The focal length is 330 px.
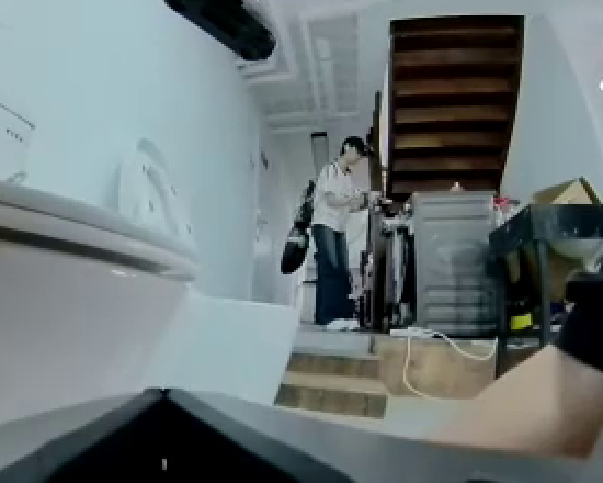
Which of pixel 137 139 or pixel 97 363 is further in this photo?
pixel 137 139

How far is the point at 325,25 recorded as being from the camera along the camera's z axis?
2.47 metres

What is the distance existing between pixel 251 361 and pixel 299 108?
3.27 metres

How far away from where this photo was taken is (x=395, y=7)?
236.0 cm

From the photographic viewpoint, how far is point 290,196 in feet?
16.71

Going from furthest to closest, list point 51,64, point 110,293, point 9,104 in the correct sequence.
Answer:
point 51,64 → point 9,104 → point 110,293

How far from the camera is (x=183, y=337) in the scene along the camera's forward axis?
32.37 inches

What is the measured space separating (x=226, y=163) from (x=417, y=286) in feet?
4.87

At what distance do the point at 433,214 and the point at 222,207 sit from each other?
1.32 meters

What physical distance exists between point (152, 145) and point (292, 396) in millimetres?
1168

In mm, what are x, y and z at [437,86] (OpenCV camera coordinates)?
(1296, -1331, 3010)

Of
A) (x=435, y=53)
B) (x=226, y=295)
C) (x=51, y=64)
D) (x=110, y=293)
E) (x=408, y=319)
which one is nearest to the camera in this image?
(x=110, y=293)

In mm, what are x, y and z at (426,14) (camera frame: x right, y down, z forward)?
(1104, -1691, 2443)

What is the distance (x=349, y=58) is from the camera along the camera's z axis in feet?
9.48

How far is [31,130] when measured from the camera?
1.566ft

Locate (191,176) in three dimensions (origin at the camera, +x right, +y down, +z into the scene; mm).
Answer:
(-584, -362, 1750)

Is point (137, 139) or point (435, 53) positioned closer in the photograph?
point (137, 139)

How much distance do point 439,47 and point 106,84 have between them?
2.88m

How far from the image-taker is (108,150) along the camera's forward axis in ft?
3.31

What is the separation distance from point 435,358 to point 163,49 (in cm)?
209.0

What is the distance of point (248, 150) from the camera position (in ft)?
9.92

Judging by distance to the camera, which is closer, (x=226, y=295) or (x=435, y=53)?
(x=226, y=295)

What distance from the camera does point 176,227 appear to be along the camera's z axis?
1206 millimetres
